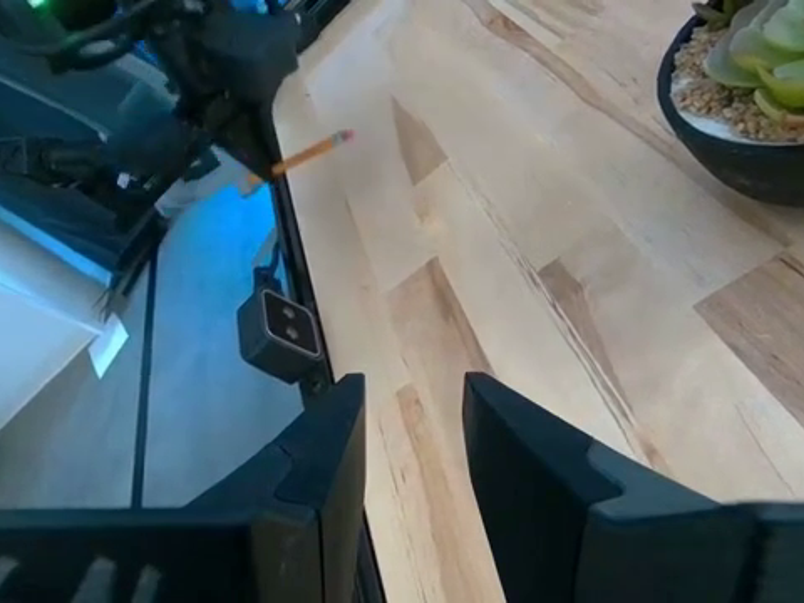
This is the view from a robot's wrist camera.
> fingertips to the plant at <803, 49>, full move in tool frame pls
right 12.0cm, up 7.0cm, forward 8.3cm
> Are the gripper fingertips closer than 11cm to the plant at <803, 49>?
no
